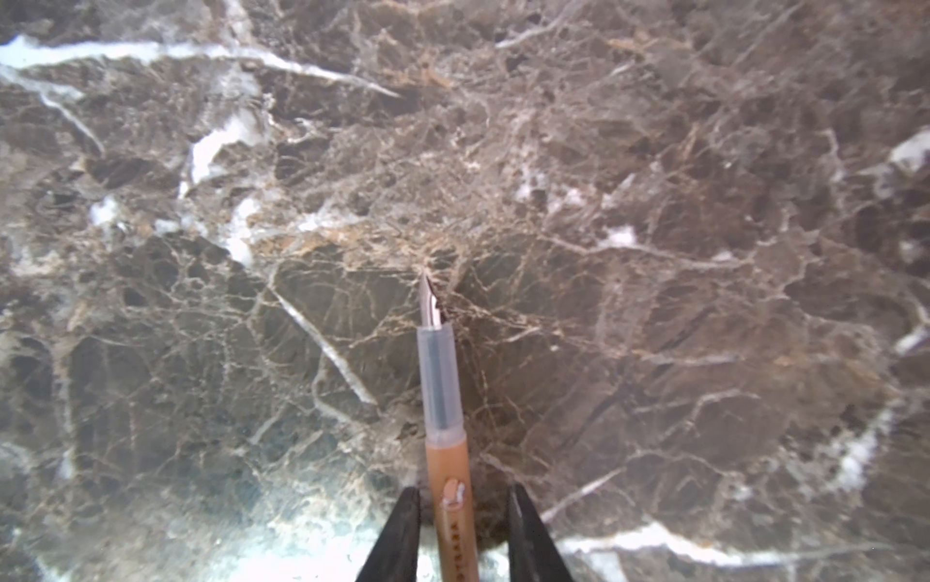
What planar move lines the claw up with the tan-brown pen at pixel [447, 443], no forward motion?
Left: 0.3 cm, up: 1.2 cm.
